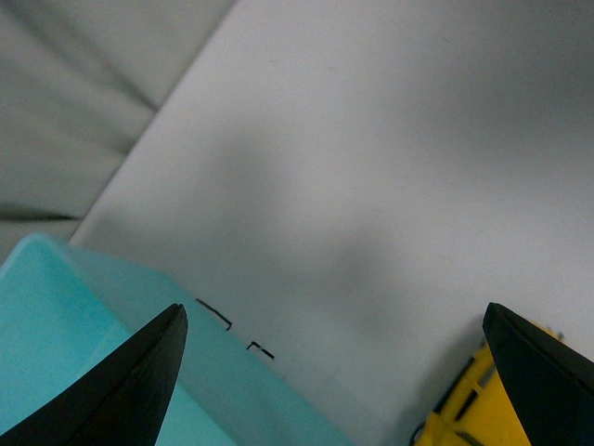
How far laterally do the gripper fingers have to travel to be aligned with the teal bin at column 56, row 317?
[a] right by 0.158 m
[b] left by 0.158 m
b
How far does the arm still need to advance before the fingertips are even with the teal bin at column 56, row 317?
[a] 0.626 m
[b] 0.093 m
[c] 0.331 m
[d] 0.175 m
b
